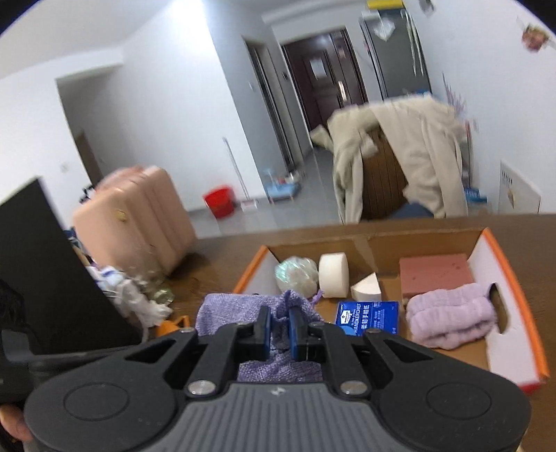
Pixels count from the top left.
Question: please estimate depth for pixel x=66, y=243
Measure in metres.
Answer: Around 0.277 metres.

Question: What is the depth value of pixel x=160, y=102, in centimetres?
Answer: Around 244.5 centimetres.

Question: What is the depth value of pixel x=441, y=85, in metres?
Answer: Around 1.541 metres.

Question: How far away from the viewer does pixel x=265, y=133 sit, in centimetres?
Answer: Around 289.5 centimetres.

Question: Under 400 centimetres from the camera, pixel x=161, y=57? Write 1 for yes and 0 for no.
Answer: 1

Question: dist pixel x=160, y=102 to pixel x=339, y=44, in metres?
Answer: Around 2.978 metres.

